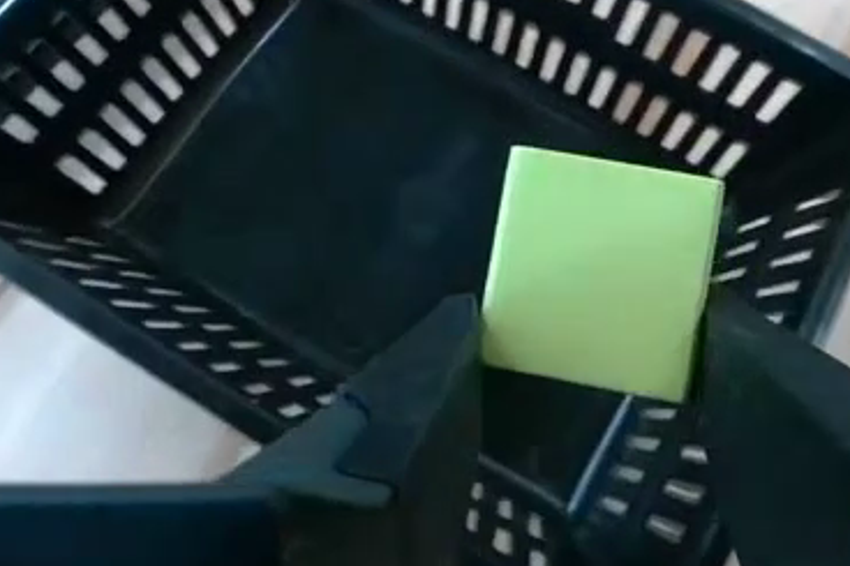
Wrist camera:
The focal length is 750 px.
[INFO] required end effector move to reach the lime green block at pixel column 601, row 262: 0.0 centimetres to the right; 1.5 centimetres up; 0.7 centimetres back
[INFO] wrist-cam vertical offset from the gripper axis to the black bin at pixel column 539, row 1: 4.1 centimetres up
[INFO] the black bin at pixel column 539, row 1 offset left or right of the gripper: 0.6 centimetres to the left
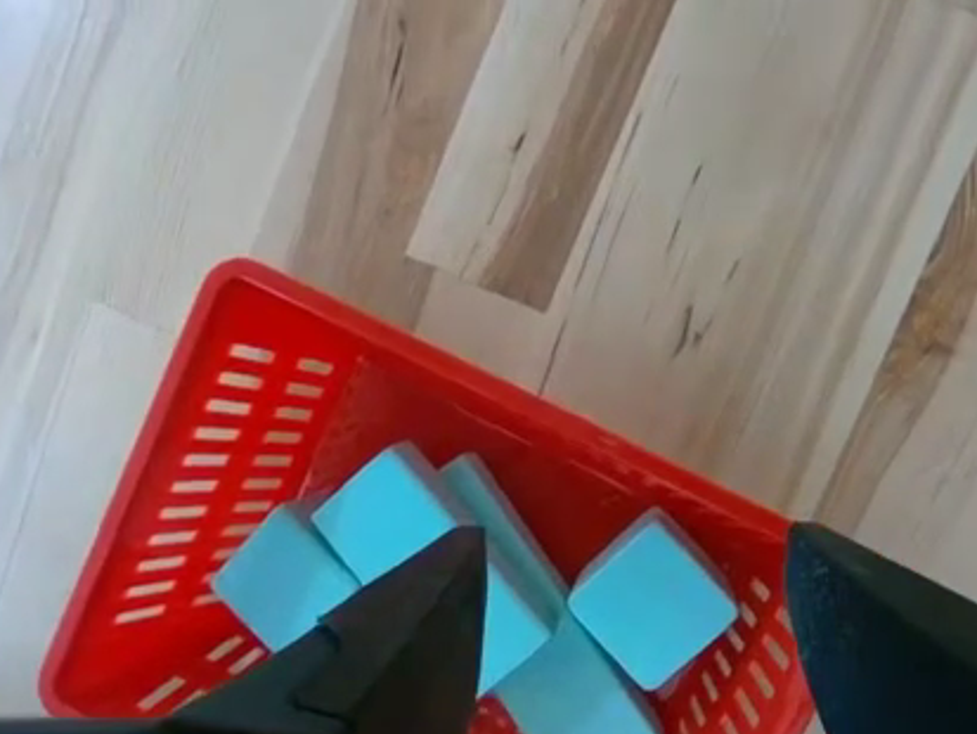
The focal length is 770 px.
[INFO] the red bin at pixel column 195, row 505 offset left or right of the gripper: 10.4 centimetres to the left
